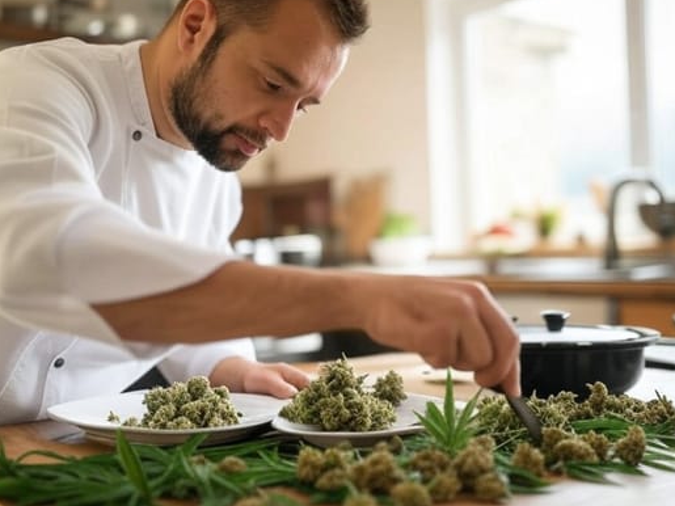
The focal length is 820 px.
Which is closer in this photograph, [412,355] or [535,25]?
[412,355]

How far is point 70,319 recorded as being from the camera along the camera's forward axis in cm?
81

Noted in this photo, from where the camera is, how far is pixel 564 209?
13.0 feet

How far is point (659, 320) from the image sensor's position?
2.71 metres

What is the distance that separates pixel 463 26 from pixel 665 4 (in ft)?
3.90

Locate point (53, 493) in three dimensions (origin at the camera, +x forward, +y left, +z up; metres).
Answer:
(0.75, 0.26, -0.22)

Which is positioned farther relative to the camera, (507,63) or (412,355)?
(507,63)

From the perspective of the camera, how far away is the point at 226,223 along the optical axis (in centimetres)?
187

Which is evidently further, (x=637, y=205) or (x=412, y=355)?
(x=637, y=205)

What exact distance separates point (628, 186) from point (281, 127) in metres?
2.65

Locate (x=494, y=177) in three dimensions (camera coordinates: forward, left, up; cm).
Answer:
(447, -85, 41)

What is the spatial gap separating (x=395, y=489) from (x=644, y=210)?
111 inches

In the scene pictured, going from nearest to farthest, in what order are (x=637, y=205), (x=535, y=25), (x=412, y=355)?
(x=412, y=355) < (x=637, y=205) < (x=535, y=25)

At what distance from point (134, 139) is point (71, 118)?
0.36 m

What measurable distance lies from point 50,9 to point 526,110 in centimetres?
303

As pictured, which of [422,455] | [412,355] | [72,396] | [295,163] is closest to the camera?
[422,455]

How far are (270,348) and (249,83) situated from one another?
2.91 metres

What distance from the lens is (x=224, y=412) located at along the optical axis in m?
0.99

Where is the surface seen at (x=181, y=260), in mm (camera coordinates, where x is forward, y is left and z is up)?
(802, 153, -7)

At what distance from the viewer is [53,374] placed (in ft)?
4.45

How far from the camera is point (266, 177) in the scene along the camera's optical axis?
5.80 meters

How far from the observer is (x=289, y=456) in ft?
2.95

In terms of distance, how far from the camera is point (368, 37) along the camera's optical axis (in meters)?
4.78
